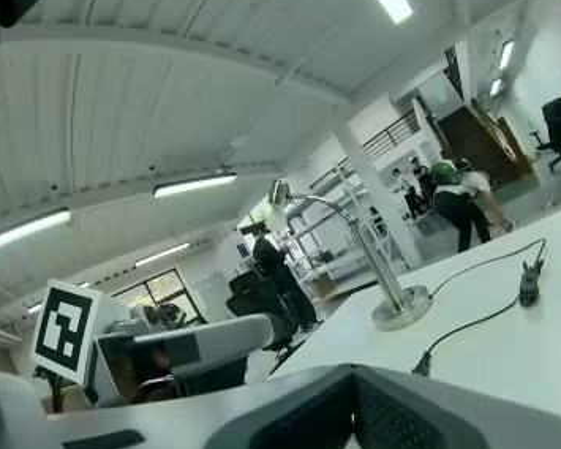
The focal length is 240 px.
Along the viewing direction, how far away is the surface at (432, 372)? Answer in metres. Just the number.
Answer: 0.25
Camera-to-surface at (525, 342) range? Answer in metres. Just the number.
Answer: 0.17
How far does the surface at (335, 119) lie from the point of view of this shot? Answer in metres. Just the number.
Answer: 3.47
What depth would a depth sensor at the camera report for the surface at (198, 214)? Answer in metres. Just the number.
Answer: 4.80
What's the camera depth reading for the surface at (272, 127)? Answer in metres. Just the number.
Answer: 3.35
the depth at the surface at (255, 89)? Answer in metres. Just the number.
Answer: 2.47
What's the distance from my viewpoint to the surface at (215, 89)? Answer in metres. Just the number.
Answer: 2.25
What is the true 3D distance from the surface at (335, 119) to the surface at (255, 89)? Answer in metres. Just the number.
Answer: 1.50
